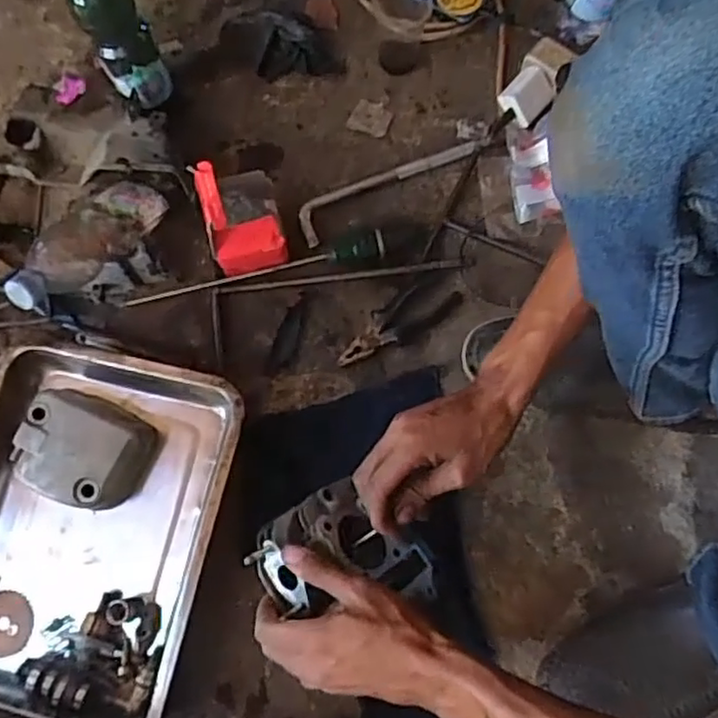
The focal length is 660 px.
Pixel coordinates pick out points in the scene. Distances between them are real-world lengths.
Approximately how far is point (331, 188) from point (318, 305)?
0.151 metres

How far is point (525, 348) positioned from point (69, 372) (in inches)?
18.93

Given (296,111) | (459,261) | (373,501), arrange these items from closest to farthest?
(373,501) → (459,261) → (296,111)

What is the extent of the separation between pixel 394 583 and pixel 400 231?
0.401 m

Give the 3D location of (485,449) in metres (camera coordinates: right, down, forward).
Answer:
(0.099, 0.071, 0.515)

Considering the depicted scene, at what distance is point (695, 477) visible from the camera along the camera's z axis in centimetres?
65.7

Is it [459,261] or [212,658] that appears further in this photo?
[459,261]

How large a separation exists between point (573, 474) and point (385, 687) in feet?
1.014

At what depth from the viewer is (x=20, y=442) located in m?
0.650

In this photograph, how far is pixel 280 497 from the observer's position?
70.6 cm

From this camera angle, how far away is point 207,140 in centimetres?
85.2

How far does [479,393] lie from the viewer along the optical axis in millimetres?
536

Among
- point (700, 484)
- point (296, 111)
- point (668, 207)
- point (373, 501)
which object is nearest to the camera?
point (668, 207)

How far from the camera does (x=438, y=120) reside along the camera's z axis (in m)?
0.825

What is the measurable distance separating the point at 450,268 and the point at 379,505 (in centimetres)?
34.3

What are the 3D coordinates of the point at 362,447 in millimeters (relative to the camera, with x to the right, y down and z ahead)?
(3, 97, 719)

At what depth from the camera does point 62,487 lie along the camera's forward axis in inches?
25.17

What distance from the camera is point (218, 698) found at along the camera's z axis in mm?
644

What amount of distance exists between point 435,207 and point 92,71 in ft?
1.556

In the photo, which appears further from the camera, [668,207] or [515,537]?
[515,537]

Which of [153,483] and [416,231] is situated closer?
[153,483]

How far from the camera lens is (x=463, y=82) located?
855mm

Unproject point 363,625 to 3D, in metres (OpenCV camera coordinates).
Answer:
(0.003, 0.194, 0.479)
